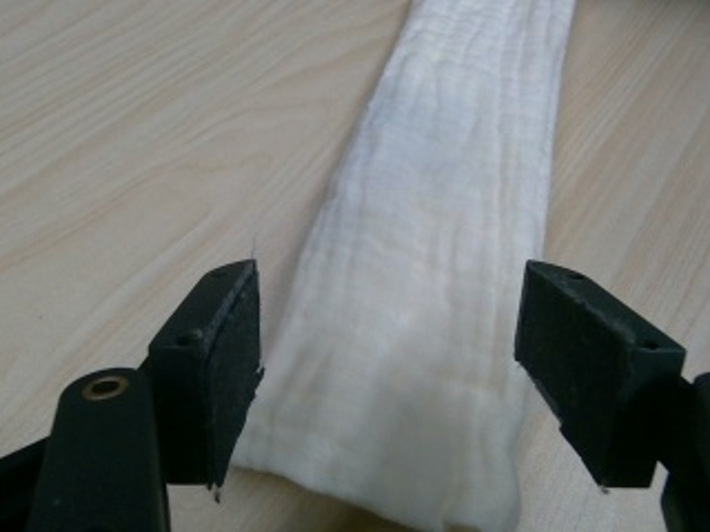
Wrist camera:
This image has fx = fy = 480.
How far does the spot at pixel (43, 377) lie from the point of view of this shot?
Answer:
I'd estimate 13.7 cm.
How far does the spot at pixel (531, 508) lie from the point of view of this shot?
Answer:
I'd estimate 12.9 cm.
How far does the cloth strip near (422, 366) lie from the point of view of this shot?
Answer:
I'd estimate 14.6 cm.
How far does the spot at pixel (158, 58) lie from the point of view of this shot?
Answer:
I'd estimate 20.6 cm.
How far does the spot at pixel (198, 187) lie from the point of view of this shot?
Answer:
I'd estimate 17.4 cm.
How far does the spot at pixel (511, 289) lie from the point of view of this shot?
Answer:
I'd estimate 16.1 cm.
